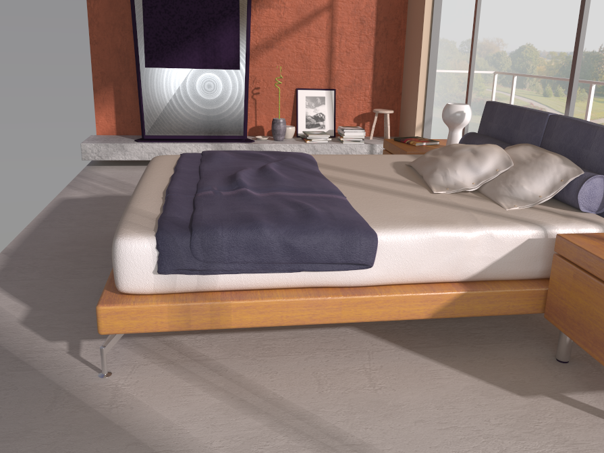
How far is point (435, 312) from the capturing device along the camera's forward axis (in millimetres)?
2559

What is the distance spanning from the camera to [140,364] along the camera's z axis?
8.23 ft

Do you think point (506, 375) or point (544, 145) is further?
point (544, 145)

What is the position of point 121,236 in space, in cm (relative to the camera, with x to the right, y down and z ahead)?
(-71, 4, 238)

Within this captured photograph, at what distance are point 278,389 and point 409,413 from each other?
1.68 ft

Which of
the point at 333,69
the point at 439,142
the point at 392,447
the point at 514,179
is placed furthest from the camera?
the point at 333,69

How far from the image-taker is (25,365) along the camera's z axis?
8.16 ft

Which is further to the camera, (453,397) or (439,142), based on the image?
(439,142)

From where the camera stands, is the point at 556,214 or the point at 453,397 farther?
the point at 556,214

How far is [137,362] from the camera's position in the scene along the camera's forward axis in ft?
8.30

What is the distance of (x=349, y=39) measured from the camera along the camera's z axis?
6.79 m

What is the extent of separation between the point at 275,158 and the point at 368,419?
202 centimetres

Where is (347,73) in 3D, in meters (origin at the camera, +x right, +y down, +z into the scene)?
(0.53, -1.76, 6.90)

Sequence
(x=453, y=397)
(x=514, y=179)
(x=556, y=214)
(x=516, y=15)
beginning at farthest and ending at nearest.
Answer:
1. (x=516, y=15)
2. (x=514, y=179)
3. (x=556, y=214)
4. (x=453, y=397)

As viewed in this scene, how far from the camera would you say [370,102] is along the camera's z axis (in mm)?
7041

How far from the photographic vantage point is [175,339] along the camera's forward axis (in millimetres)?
2730

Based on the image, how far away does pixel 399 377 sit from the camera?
2450 mm

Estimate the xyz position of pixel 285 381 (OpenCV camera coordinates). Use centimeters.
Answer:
(-6, 62, 241)

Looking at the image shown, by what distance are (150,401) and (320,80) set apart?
5.24m

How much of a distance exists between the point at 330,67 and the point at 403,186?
12.9 feet

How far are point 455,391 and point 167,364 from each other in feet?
3.87

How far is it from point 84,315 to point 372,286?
1.42 metres

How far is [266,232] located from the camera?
2383 mm
